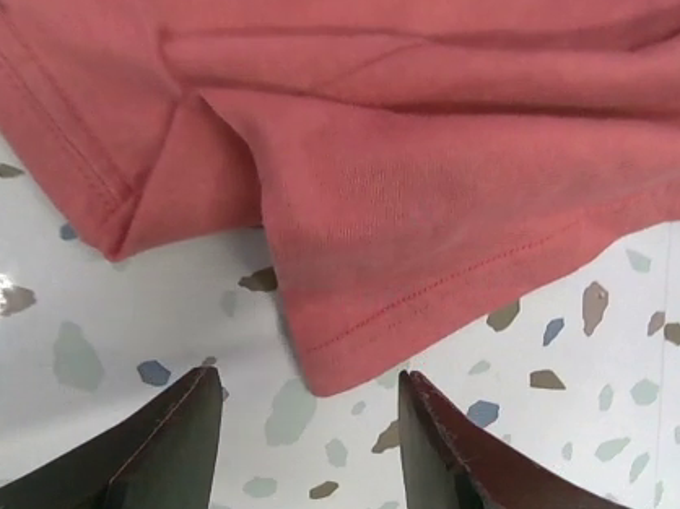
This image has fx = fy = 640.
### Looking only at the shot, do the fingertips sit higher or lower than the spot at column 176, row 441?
higher

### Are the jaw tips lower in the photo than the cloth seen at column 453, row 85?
yes

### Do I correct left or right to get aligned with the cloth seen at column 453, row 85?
right

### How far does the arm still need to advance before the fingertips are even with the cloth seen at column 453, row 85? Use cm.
7.4 centimeters

